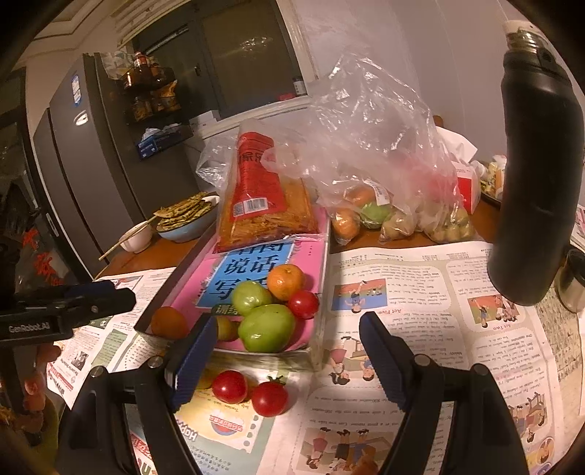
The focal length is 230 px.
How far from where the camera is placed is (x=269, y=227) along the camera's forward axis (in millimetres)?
342

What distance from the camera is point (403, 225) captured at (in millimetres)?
285

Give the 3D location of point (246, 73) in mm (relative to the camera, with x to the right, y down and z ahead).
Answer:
(-275, -1133, 1034)

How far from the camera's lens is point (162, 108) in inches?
33.78

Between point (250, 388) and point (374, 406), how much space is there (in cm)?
11.0

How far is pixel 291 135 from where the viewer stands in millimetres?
338

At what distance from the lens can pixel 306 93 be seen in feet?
3.489

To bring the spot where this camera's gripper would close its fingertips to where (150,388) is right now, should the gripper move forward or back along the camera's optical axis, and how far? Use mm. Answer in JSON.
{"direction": "back", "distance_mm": 74}

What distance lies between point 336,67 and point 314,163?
0.501 ft

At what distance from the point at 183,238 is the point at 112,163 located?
716mm

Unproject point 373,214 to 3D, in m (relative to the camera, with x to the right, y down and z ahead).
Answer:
(0.123, -0.061, 0.313)

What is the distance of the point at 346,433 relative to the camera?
0.127 m

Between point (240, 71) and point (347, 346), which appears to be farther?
point (240, 71)

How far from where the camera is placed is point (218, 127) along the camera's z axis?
47.10 inches

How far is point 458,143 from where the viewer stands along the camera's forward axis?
0.916 ft

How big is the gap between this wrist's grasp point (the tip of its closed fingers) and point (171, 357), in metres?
0.073

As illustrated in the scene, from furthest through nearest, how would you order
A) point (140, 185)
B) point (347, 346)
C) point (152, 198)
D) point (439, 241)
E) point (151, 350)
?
1. point (152, 198)
2. point (140, 185)
3. point (439, 241)
4. point (151, 350)
5. point (347, 346)

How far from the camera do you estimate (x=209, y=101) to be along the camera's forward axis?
1.158 metres

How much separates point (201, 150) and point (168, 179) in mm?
322

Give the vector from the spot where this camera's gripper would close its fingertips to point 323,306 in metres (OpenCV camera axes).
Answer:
(0.029, 0.011, 0.078)

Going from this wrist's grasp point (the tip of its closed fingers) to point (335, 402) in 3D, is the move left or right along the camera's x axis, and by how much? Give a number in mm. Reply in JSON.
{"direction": "right", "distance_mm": 35}

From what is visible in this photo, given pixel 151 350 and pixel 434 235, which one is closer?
pixel 151 350

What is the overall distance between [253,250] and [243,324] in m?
0.187

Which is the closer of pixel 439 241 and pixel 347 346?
pixel 347 346

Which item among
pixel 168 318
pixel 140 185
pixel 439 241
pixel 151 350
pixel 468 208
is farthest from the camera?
pixel 140 185

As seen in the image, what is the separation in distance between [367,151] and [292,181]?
15.8cm

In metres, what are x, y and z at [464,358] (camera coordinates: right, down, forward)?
(0.153, 0.091, 0.138)
